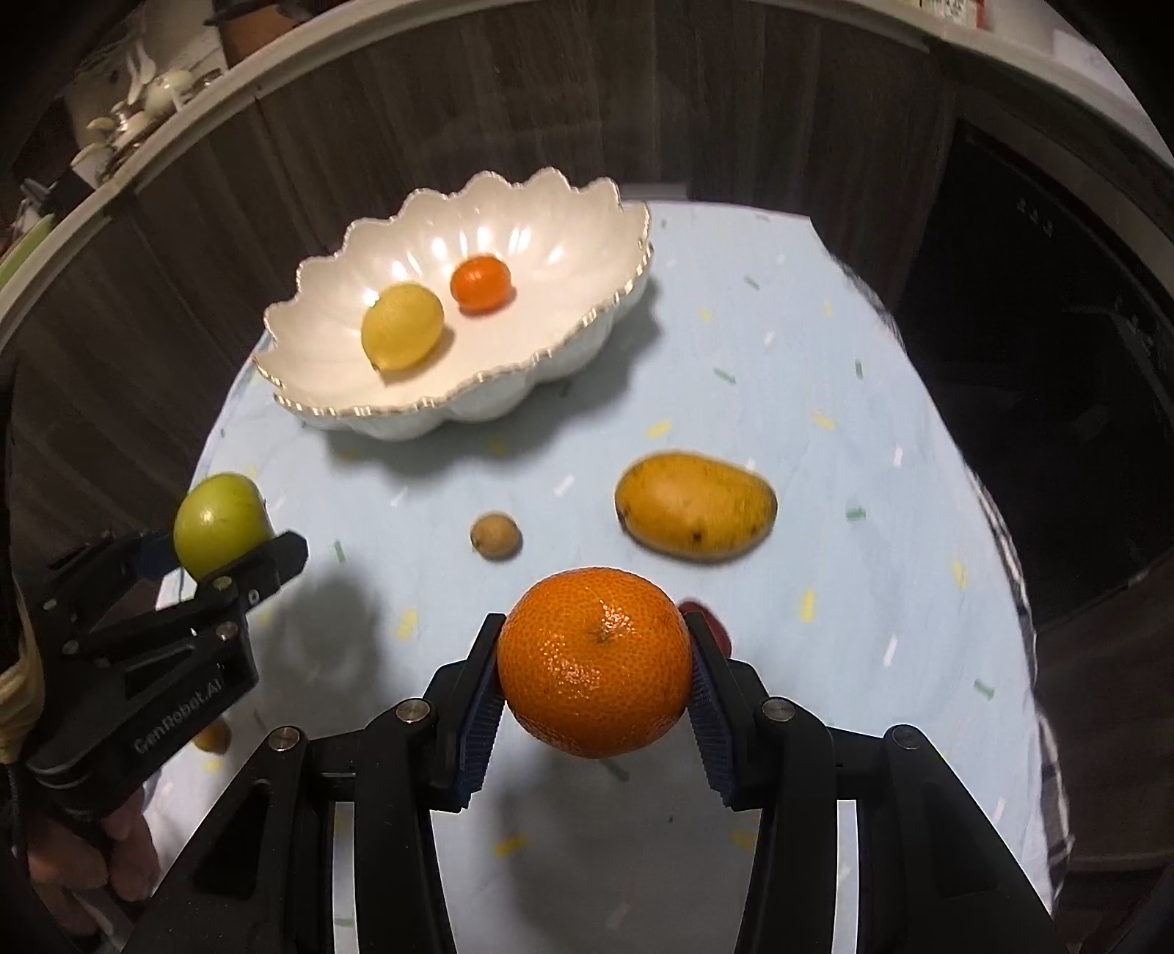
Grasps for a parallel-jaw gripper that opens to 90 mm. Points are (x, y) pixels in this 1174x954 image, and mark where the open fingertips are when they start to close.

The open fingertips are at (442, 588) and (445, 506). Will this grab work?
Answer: No

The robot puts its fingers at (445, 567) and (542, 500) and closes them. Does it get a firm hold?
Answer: Yes

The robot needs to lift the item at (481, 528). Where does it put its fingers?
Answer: [[495, 580], [500, 506]]

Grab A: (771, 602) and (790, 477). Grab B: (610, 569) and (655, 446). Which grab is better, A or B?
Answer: B

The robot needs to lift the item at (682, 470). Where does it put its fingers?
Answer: [[613, 478], [781, 541]]

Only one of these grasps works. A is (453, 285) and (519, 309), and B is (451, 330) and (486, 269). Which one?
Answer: A

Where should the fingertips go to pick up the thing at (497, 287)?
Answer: [[443, 311], [526, 283]]

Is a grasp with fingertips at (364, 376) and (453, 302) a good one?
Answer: Yes

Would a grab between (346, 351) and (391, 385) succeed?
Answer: No

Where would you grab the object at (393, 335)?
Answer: [[352, 373], [450, 296]]

